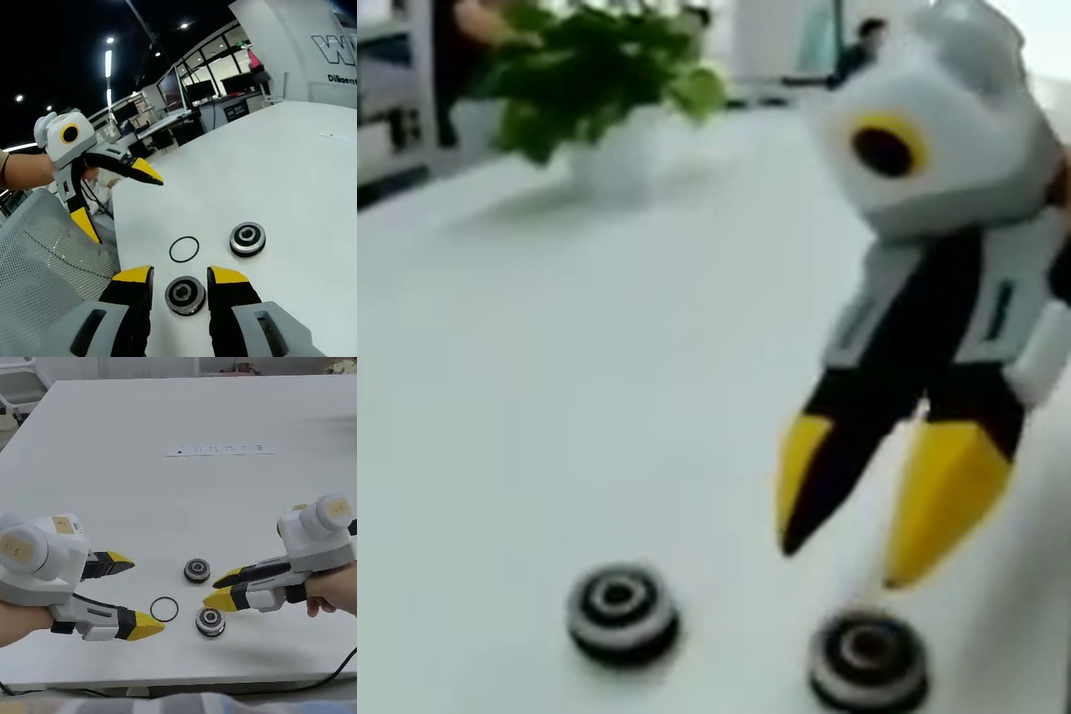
<question>What's the z-distance of point (613,504) from the camera? A rough figure will do.</question>
<answer>306 mm.</answer>
<question>Tell me how far into the scene point (469,595) sits, measured from the camera. A rough figure will do.</question>
<answer>256 mm.</answer>
<question>Tell me the distance between the camera and point (818,388). A rough figure will do.</question>
<answer>232 mm.</answer>
<question>What is the Euclidean distance between point (613,504) and point (469,369)? A rough figure will do.</question>
<answer>206 mm.</answer>
